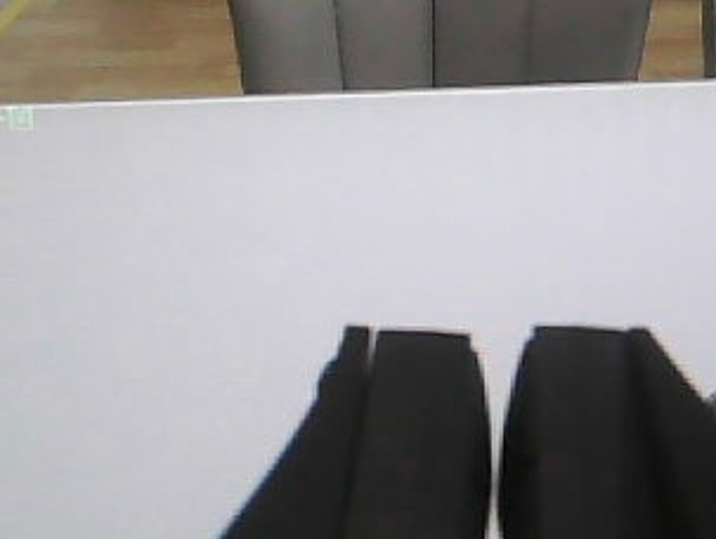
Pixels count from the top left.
- Where along the depth axis is the surface at (315, 209), counting from the camera (centimeters)?
- Somewhere near 75.4 centimeters.
- What's the distance to the surface at (587, 367) from the camera position (centimeters)?
- Approximately 10.3 centimeters.
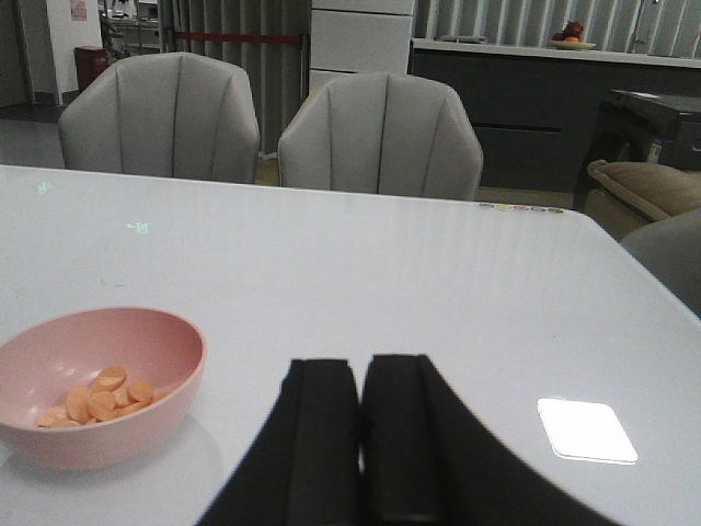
- Where along the depth axis is the surface at (195, 361), counting from the camera (centimeters)?
- Somewhere near 36.9 centimeters.
- What's the distance to the surface at (96, 261) from the camera position (centimeters)?
- Approximately 60.5 centimeters.
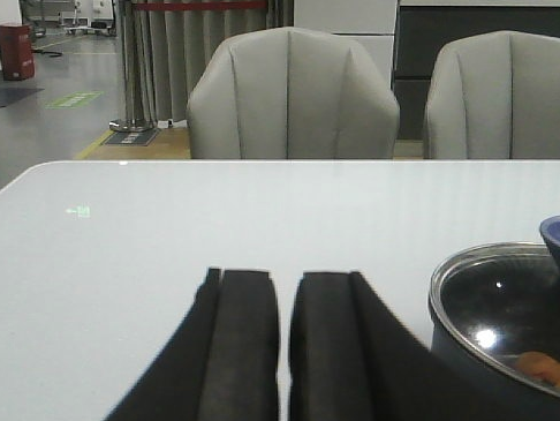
- Where along the depth axis is the surface at (207, 155), counting from the camera (centimeters)?
- Somewhere near 125.5 centimeters.
- What's the distance to the surface at (378, 324) from the camera position (centimeters)?
- Approximately 9.1 centimeters.
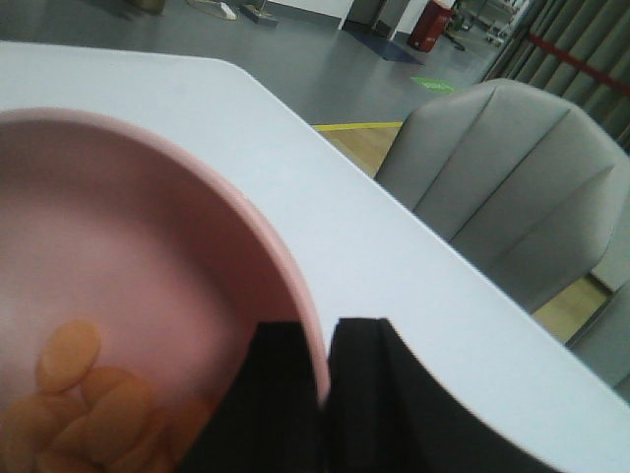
- Where along the depth axis is the surface at (28, 384), counting from the camera (centimeters)?
- Somewhere near 15.5 centimeters.
- What's the distance to the surface at (111, 272) from the camera position (centimeters)?
- Approximately 15.3 centimeters.
